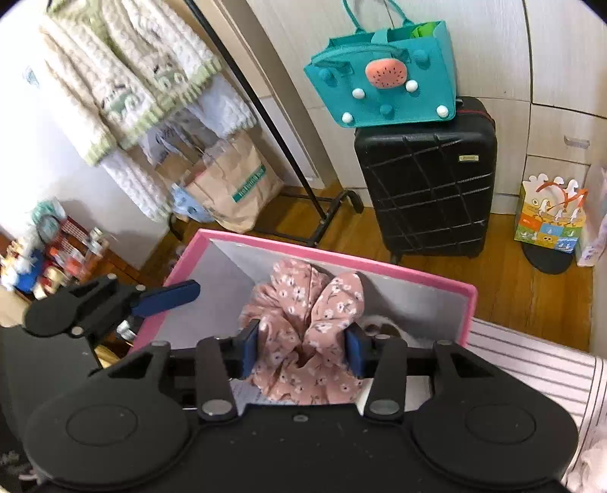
How far does the camera sit from the spot at pixel (x=383, y=216)?
[a] 809 mm
[b] 1705 mm
[c] 3596 mm
[d] 384 mm
a

What's the camera depth reading for the spot at pixel (x=232, y=148)?
[a] 1022 mm
[b] 567 mm
a

Work out how far the spot at pixel (x=67, y=223) is from the camera's viewpoint.
[a] 987 mm
[b] 1566 mm
a

Guess how far the spot at pixel (x=428, y=304) is from the lens.
[a] 141 mm
[b] 268 mm
a

between the spot at pixel (x=446, y=80) and the spot at pixel (x=359, y=215) which is further from camera
[a] the spot at pixel (x=359, y=215)
[b] the spot at pixel (x=446, y=80)
a

